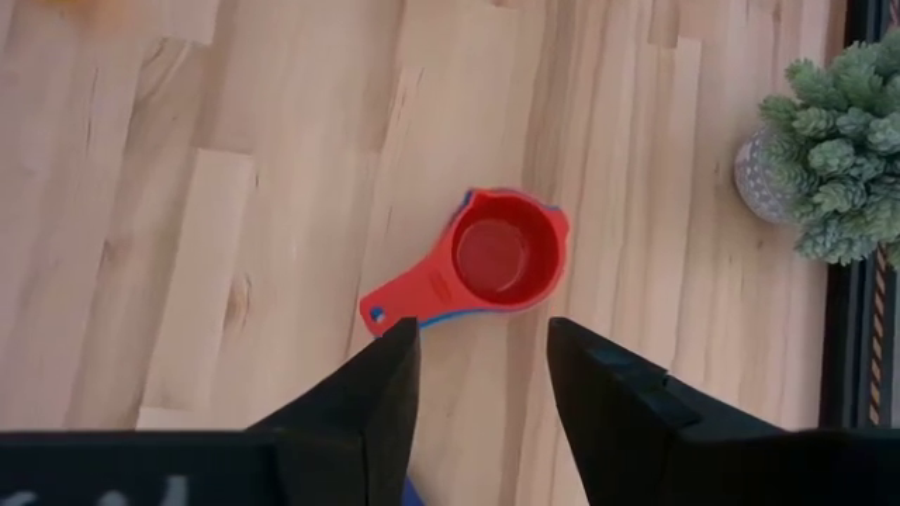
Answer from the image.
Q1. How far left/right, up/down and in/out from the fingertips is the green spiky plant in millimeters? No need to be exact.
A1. The fingertips need to go 223mm right, 22mm up and 182mm forward.

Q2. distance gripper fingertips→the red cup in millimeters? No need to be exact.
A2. Approximately 235mm.

